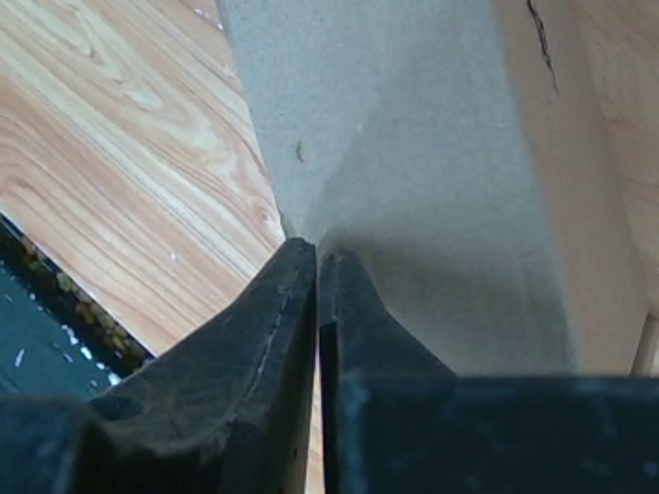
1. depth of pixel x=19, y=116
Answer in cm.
31
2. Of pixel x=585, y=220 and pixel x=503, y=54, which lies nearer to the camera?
pixel x=503, y=54
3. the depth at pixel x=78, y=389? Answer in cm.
32
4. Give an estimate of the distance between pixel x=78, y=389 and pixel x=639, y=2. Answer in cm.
25
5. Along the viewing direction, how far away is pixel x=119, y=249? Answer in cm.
30
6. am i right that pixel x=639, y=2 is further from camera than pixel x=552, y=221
yes
